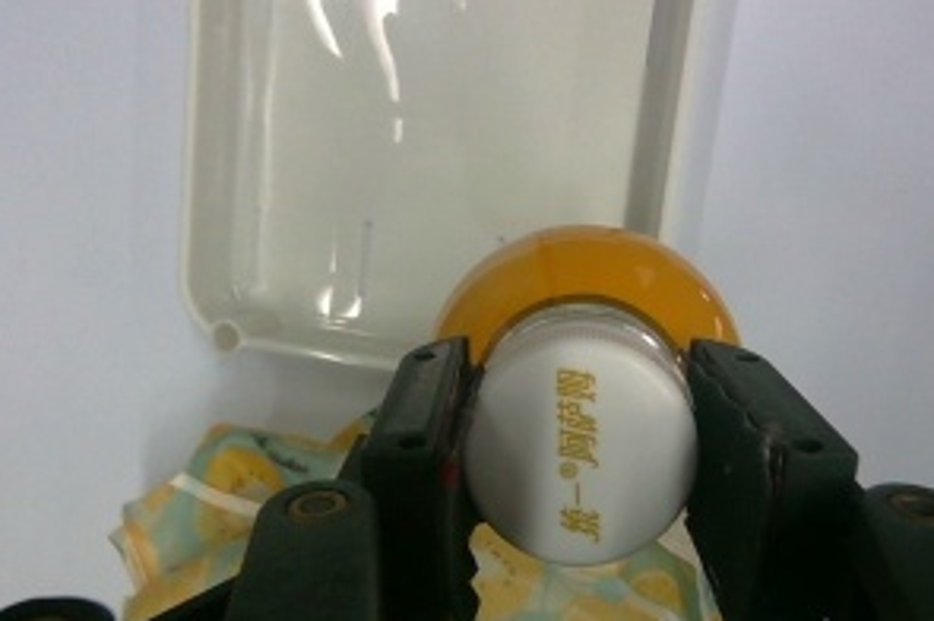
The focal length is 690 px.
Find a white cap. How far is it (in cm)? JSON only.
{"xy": [584, 438], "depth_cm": 9.1}
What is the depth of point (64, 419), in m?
0.360
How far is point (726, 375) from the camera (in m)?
0.094
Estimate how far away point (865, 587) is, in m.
0.067
